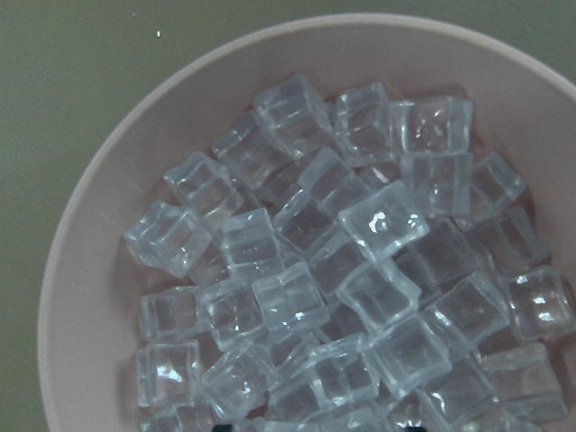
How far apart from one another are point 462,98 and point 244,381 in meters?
0.136

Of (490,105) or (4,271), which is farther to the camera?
(4,271)

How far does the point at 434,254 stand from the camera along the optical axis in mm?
164

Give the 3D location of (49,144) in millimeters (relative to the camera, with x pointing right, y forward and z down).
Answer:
(-136, 239, -42)

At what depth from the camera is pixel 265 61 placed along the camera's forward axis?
143 millimetres

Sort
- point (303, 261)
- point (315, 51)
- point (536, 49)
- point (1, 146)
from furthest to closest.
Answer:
1. point (1, 146)
2. point (536, 49)
3. point (303, 261)
4. point (315, 51)

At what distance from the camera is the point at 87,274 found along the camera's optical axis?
0.483 ft

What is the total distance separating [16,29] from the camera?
246 millimetres

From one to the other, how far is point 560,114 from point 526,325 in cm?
7.9

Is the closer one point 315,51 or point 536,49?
point 315,51

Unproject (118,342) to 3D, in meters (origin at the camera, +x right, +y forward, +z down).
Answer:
(-0.067, 0.164, 0.049)

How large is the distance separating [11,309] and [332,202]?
0.642ft

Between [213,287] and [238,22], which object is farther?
[238,22]

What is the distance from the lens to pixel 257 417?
170 millimetres

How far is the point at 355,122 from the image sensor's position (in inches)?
6.33

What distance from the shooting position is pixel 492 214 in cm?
16.4

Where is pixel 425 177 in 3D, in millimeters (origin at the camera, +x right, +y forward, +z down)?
(51, 155, -15)

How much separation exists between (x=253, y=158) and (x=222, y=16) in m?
0.116

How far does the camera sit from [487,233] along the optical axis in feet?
0.544

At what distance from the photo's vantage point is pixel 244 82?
0.490ft

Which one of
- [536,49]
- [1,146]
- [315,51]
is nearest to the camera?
[315,51]

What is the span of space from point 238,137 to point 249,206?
28 mm
